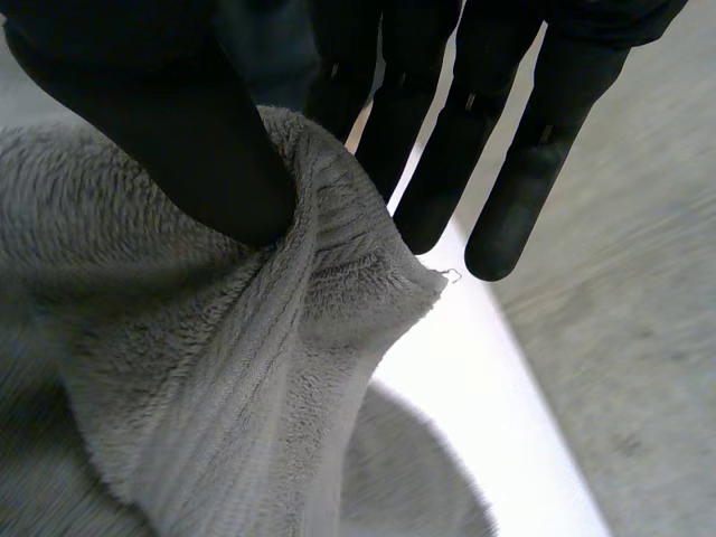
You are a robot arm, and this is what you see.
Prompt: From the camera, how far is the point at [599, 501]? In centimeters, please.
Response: Roughly 55.0 centimeters from the viewpoint.

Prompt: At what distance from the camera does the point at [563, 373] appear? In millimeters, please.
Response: Around 592 millimeters.

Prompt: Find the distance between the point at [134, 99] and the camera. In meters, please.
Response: It's about 0.061 meters away.

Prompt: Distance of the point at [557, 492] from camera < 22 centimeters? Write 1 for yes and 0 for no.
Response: 0

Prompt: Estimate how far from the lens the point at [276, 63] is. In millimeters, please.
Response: It's roughly 361 millimeters from the lens.

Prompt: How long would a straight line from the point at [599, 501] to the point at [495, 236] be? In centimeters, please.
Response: Straight line: 58.3 centimeters.

